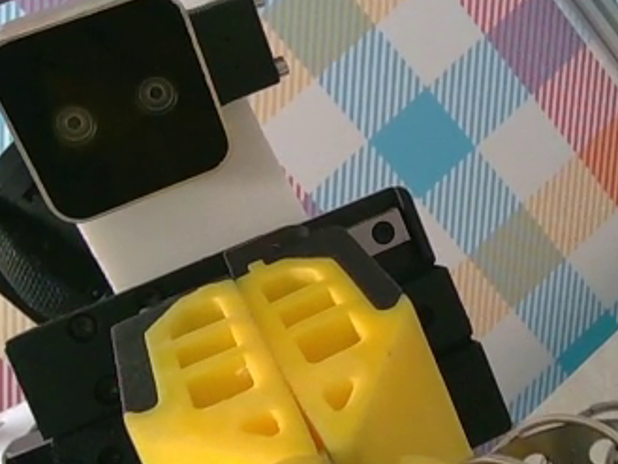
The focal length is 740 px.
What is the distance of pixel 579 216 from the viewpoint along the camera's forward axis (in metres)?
0.848

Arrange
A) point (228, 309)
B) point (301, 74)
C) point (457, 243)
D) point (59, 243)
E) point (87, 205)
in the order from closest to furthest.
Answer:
point (228, 309) < point (87, 205) < point (59, 243) < point (301, 74) < point (457, 243)

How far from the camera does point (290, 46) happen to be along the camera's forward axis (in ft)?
2.532

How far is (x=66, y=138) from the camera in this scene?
16.0 centimetres

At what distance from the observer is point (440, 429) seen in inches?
4.71

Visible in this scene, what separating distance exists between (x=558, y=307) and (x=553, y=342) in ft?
0.144

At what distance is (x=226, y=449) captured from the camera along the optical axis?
10.5cm

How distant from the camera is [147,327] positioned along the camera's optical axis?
5.86 inches

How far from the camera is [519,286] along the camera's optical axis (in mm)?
849

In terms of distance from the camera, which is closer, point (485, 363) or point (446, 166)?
point (485, 363)

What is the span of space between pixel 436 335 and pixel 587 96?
730mm

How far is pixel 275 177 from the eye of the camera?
0.580 ft

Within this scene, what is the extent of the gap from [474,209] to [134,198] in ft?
2.281

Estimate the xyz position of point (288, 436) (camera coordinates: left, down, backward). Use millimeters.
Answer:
(3, 29, -105)

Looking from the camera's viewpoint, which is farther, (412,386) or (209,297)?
(209,297)

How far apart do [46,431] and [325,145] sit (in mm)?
643

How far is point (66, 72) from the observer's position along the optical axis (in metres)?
0.155

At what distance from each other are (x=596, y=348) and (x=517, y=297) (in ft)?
0.416

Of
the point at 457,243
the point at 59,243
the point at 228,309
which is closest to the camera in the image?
the point at 228,309

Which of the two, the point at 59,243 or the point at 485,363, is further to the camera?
the point at 59,243

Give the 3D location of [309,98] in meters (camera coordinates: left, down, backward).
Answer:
(-0.001, -0.142, -0.782)

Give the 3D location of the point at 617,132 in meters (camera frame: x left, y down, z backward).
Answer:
(-0.360, -0.116, -0.839)

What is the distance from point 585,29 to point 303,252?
763 millimetres
